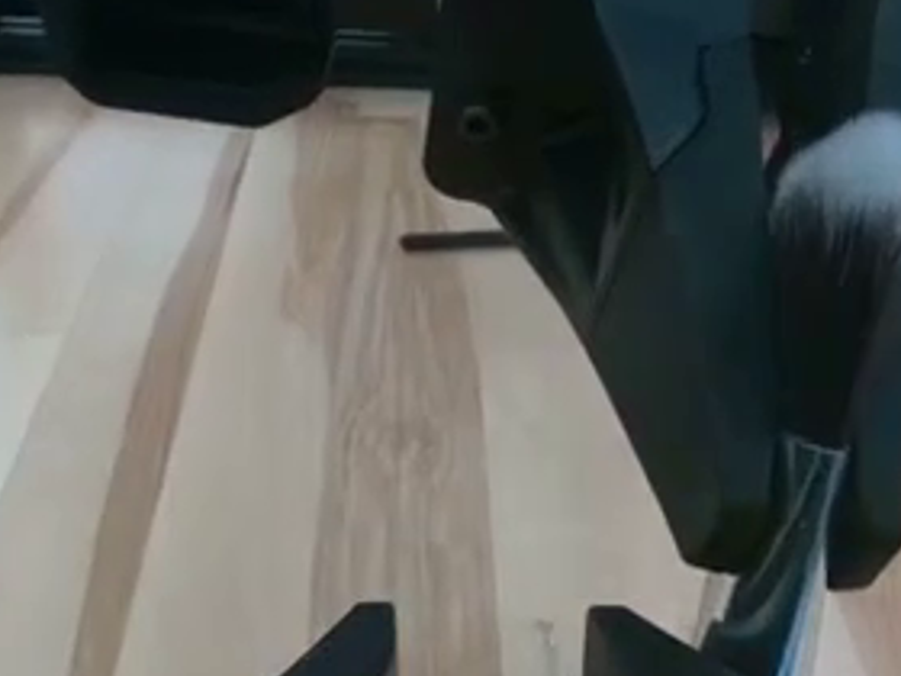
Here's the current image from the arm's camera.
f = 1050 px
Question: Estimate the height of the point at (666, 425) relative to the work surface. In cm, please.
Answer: About 13.8 cm.

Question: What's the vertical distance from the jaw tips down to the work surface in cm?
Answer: About 11.5 cm.

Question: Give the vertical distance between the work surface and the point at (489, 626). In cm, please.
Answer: About 0.0 cm.

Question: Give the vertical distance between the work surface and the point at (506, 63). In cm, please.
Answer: About 15.6 cm.

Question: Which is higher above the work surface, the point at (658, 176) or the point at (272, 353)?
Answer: The point at (658, 176).

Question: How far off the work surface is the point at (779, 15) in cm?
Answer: About 16.3 cm.

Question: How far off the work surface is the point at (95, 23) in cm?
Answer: About 14.7 cm.

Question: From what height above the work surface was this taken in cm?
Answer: About 20.1 cm.

